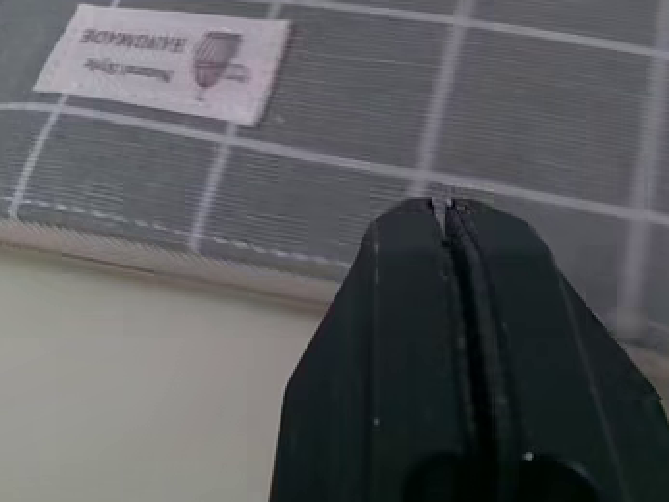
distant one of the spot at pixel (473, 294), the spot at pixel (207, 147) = The spot at pixel (207, 147).
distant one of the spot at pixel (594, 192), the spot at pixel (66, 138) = The spot at pixel (66, 138).
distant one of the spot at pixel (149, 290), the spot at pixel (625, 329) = The spot at pixel (149, 290).
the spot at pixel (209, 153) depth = 5.9 inches.
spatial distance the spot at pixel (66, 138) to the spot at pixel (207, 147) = 1.3 inches.
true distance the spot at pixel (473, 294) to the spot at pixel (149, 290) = 3.7 inches.
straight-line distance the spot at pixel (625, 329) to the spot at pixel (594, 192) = 0.9 inches.
